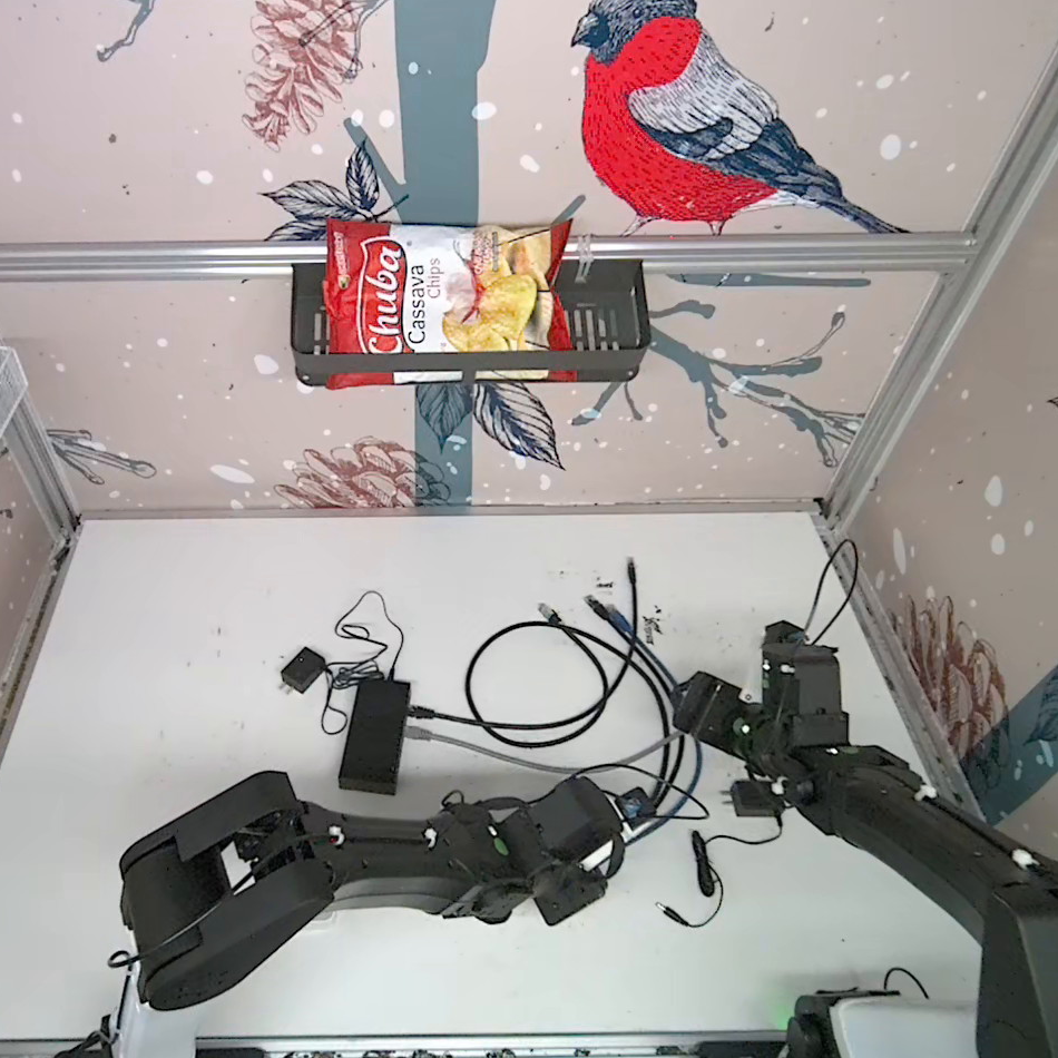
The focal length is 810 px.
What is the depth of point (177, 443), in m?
1.193
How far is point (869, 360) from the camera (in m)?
1.101
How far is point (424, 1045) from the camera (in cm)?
78.1
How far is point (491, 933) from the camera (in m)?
0.848
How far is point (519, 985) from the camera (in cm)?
82.4
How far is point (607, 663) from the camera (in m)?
1.064
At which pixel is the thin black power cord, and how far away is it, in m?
(383, 652), 1.068 m
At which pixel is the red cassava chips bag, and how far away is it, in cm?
(391, 287), 90.6 cm
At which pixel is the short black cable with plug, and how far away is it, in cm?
(708, 879), 86.4 cm
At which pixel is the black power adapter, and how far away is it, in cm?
(303, 669), 104.0 cm
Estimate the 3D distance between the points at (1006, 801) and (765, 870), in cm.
30.2
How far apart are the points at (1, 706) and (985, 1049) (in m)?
1.079
